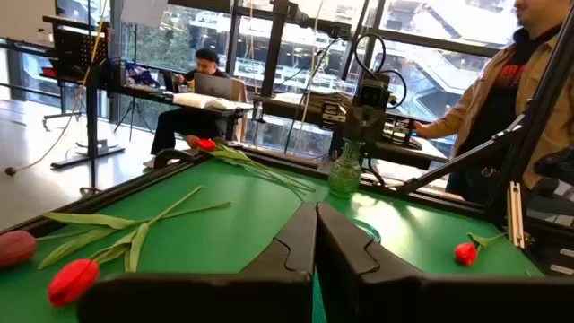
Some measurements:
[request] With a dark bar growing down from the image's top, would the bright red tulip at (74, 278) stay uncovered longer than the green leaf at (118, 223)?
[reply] yes
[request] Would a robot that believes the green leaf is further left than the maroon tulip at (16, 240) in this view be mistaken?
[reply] yes
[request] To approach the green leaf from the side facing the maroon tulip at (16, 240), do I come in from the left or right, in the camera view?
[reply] left
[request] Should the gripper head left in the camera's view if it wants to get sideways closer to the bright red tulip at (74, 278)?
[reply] yes
